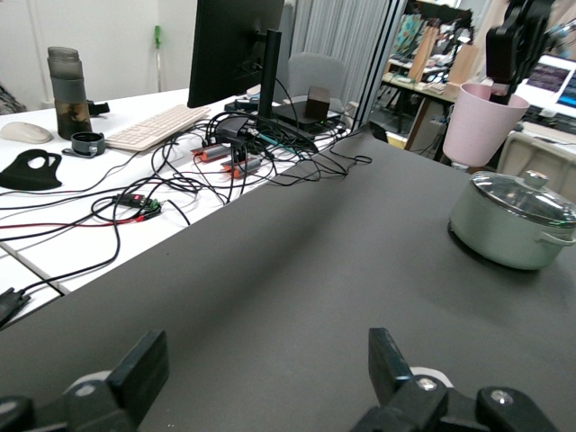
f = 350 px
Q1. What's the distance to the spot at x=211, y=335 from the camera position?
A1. The depth is 0.491 m.

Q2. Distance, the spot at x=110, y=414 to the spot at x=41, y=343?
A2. Best guess: 0.448 m.

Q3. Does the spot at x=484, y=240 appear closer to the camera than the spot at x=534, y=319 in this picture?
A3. No

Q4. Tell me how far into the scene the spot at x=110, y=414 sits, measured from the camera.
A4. Its depth is about 0.088 m.

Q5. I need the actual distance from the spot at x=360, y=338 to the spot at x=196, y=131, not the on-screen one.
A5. Best guess: 0.817 m.

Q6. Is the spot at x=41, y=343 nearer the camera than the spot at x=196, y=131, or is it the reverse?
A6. The spot at x=41, y=343 is closer.

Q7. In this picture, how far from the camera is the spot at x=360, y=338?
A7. The depth is 0.536 m.

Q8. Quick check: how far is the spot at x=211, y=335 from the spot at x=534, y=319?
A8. It's about 0.595 m.

